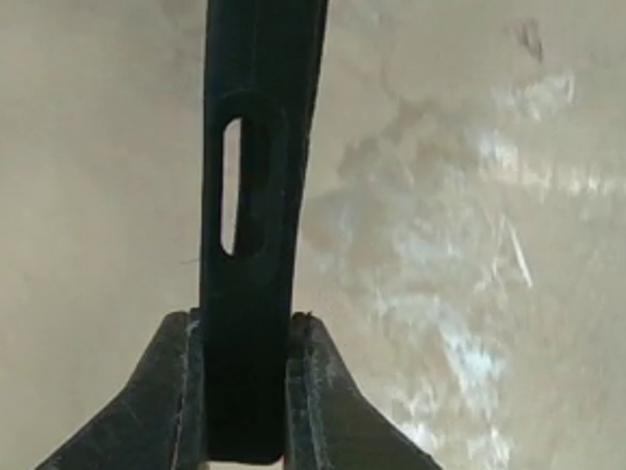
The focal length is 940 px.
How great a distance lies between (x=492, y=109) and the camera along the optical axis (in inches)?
12.31

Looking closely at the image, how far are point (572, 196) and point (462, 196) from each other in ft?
0.126

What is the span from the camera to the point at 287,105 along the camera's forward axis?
4.30 inches

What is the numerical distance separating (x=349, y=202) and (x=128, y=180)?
125 mm

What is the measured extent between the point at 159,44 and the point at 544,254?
20.6 cm

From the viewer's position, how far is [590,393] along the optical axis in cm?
28.6

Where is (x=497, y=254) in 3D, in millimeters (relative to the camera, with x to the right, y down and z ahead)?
(59, 6, 308)

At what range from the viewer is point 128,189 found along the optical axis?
0.423m

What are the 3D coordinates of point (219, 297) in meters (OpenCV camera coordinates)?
(-0.012, 0.008, 0.119)

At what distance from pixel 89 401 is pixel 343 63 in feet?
0.643

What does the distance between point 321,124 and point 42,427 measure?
211 mm

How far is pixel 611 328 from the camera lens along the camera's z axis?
283 mm

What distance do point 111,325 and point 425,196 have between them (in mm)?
171

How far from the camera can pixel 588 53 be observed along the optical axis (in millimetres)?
294

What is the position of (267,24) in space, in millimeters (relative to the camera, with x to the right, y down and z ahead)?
(-5, -24, 105)

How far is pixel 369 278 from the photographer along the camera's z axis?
338 millimetres

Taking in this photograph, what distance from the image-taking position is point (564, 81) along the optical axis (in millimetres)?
298

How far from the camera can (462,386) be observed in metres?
0.312
